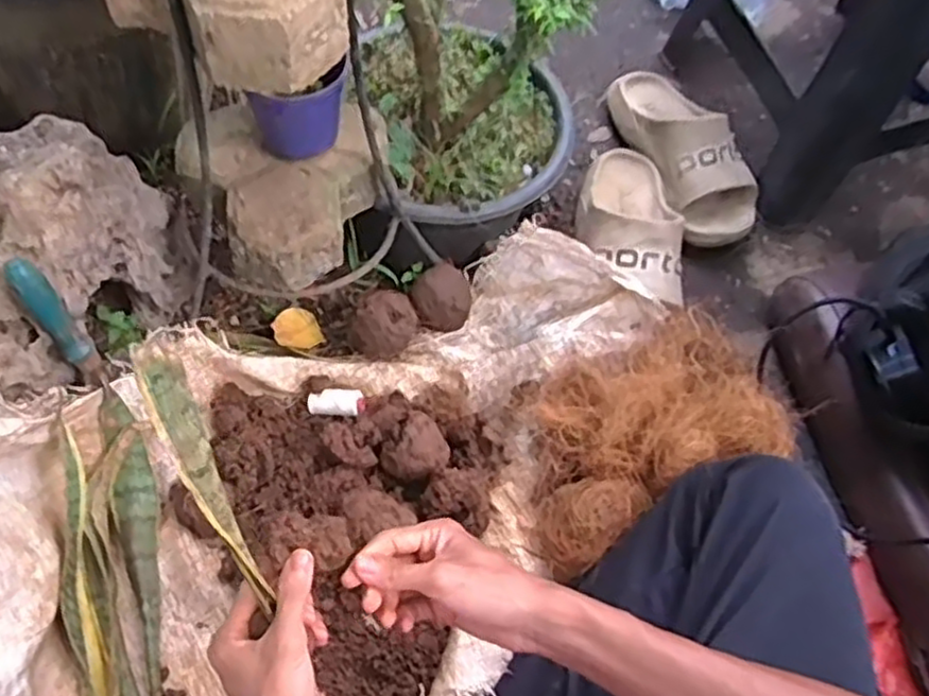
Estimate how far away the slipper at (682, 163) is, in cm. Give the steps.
Edge pixels: (635, 70), (740, 239)
True size across the view ≈ 24.1 cm
Size in the image = √((740 - 635)² + (239 - 70)²) = 199 px
Focal length ≈ 760 px
Depth = focal length · true size / size in the image = 760 · 24.1 / 199 = 92.0 cm
